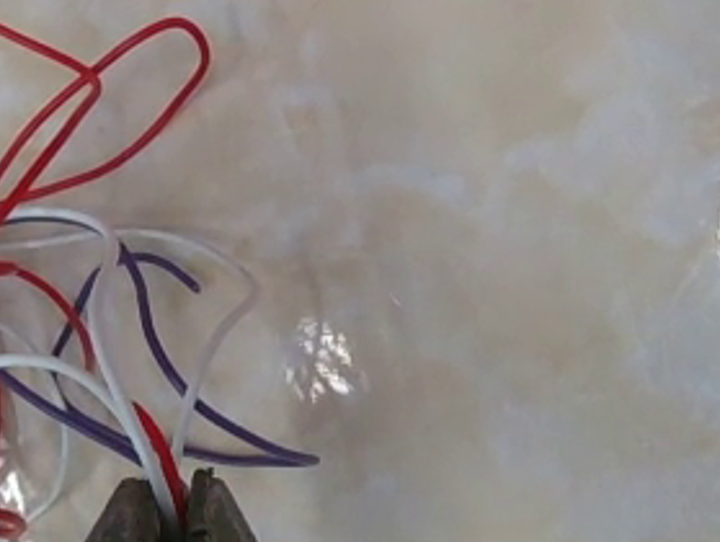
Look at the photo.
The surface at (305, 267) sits 20.4 cm from the camera.
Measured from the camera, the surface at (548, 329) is 19.7 cm away.
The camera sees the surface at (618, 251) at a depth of 19.5 cm.
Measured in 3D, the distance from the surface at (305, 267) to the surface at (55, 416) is 6.3 cm.
